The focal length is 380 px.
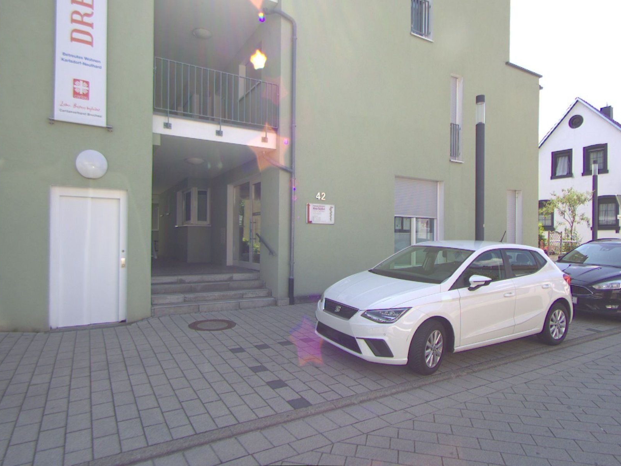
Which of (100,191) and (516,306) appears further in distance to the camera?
(100,191)

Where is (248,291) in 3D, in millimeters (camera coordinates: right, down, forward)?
(-1315, 1170, 8000)

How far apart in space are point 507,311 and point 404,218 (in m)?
5.46

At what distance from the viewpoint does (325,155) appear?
8616 mm

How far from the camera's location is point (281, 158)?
8.09 meters

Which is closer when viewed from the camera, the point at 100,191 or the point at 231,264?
the point at 100,191

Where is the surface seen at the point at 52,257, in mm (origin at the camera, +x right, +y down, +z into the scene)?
(-4206, 382, 6137)

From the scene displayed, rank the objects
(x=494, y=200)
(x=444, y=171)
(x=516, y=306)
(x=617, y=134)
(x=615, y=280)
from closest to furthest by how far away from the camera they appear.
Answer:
(x=516, y=306) < (x=615, y=280) < (x=444, y=171) < (x=494, y=200) < (x=617, y=134)

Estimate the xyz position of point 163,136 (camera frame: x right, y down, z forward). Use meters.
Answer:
(-2.78, -1.75, 7.18)

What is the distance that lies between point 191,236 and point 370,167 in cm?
619

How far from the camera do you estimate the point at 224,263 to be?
11.0 meters

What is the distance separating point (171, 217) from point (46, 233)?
312 inches

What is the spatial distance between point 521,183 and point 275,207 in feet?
29.2

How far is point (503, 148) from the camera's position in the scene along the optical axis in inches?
476

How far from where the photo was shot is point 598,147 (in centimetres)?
2208

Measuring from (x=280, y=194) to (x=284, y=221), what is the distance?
0.56 metres

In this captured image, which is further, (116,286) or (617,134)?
(617,134)

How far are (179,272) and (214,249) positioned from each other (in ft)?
10.6

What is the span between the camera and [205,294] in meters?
7.57

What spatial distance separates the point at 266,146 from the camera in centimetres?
808

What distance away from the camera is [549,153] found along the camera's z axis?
24.0m

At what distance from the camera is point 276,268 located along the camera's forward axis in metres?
8.03

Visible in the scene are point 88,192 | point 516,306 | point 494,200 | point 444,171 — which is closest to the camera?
point 516,306
